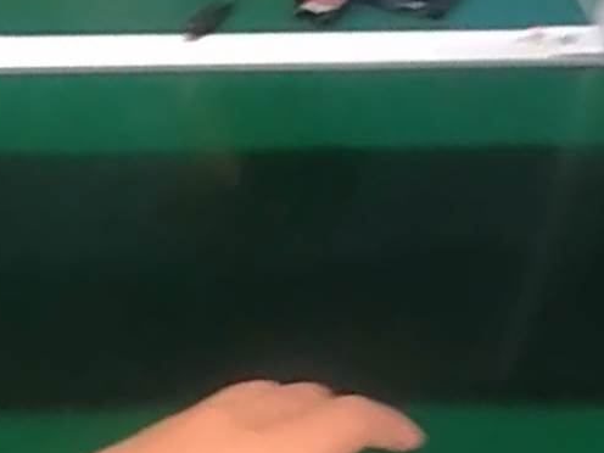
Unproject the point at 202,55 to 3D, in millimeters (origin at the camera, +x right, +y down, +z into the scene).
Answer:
(-76, -130, 702)

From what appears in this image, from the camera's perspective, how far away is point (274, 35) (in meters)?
0.715

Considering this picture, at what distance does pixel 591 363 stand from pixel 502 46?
0.252 meters

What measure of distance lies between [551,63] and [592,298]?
18.4 centimetres

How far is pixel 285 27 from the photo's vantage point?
72.5 cm

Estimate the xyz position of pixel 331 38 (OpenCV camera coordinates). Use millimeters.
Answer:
(22, -145, 715)

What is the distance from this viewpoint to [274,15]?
2.408 feet

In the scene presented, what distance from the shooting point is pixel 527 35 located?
2.381 feet

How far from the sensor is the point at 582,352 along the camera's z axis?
0.729 meters

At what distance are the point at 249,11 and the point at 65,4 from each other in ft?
0.681

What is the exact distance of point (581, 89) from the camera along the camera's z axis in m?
0.731

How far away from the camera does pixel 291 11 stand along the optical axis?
0.739m

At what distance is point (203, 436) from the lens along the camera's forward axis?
319mm

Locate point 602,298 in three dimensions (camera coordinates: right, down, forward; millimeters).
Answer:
(229, 55, 725)

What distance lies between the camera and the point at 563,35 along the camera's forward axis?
72.3cm
